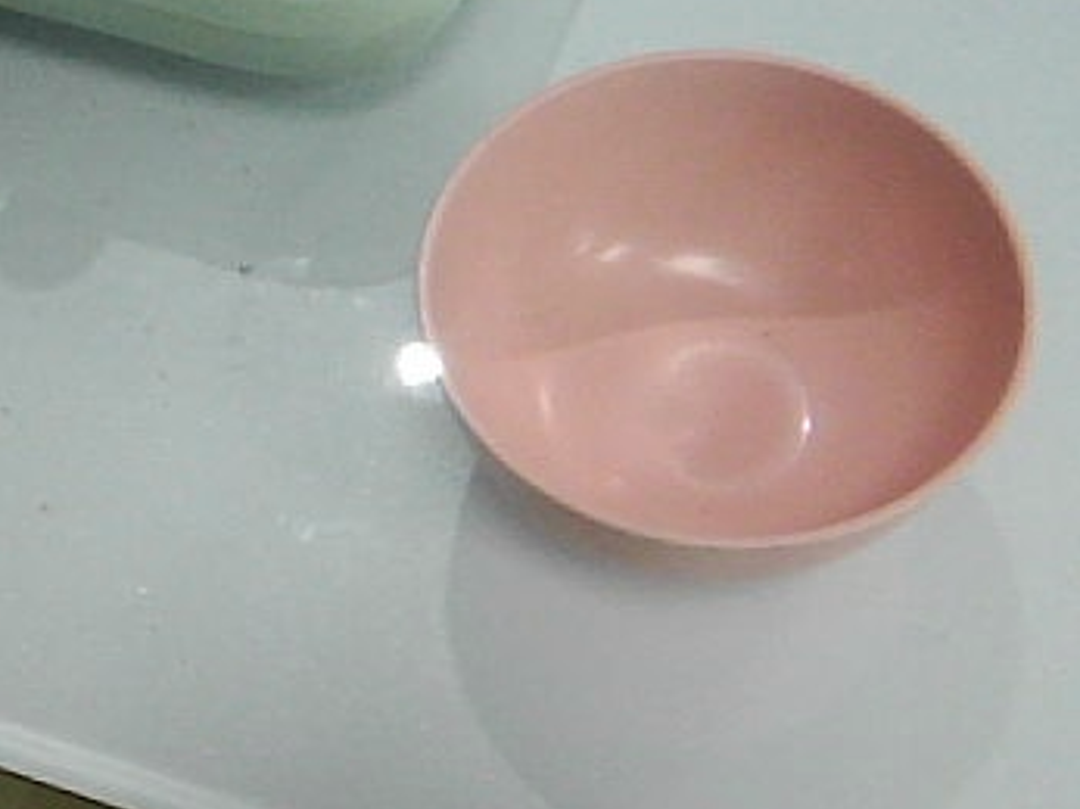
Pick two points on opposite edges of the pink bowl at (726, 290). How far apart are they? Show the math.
True size ≈ 13.5 cm
Opposite edges: (421, 300), (1025, 300)
Apparent size = 1025 − 421 = 604 px
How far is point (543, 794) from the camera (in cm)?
34.7
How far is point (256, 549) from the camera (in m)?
0.376
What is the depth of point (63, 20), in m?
0.418
